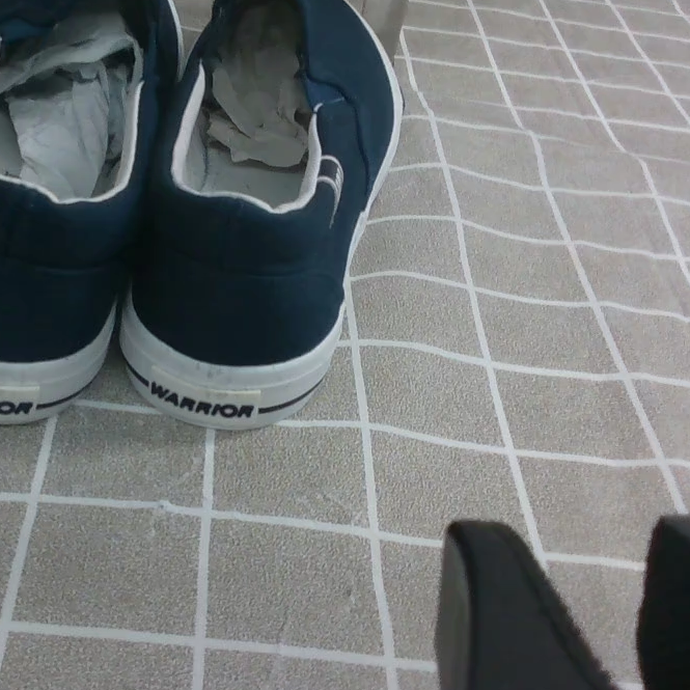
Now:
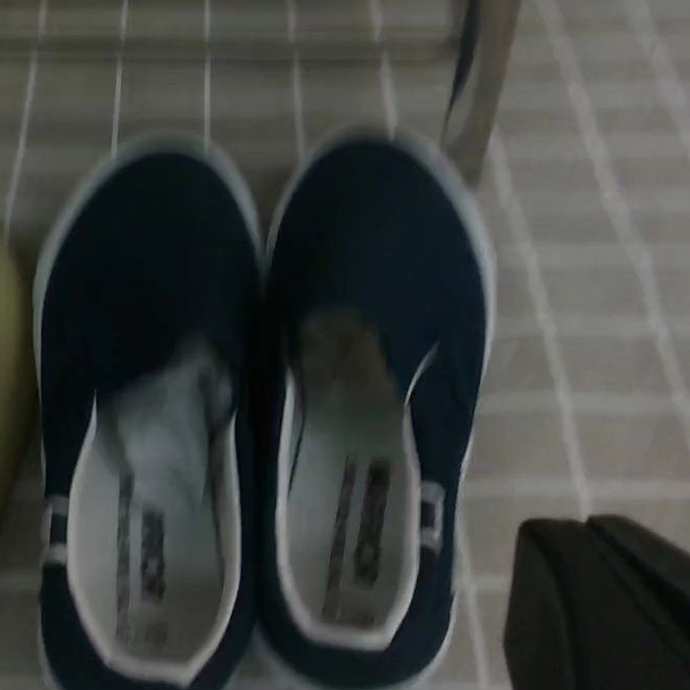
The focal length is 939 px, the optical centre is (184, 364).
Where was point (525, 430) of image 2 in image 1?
[419, 236]
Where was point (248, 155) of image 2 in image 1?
hidden
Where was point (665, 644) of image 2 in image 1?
on the gripper
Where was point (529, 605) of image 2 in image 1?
on the gripper
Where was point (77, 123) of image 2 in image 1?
hidden
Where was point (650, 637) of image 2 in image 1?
on the gripper
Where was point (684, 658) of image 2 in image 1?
on the gripper
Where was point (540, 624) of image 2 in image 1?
on the gripper
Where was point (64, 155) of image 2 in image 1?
out of view
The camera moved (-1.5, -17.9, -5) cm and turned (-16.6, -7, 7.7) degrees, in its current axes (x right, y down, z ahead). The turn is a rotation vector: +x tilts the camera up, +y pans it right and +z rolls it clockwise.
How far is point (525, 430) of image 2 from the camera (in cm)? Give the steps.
Match in image 1: (419, 236)
Lens distortion: small
Corrected for the turn = (419, 236) rotated by (16.6, 7, -7.7) degrees = (533, -117)
Disparity in y = -117 - 430 = -547 px
Pixels from centre = -117 - 364 = -481 px
Depth = (focal length × move down - pixels from centre × move ahead) / disparity = (939 × (-17.9) - (-481) × (-5)) / (-547) = (-16808.1 - 2405) / (-547) = -19213.1 / (-547) = 35.1 cm
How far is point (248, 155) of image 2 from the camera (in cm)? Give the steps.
Match in image 1: hidden, so can't triangulate
Depth ≈ 43.7 cm
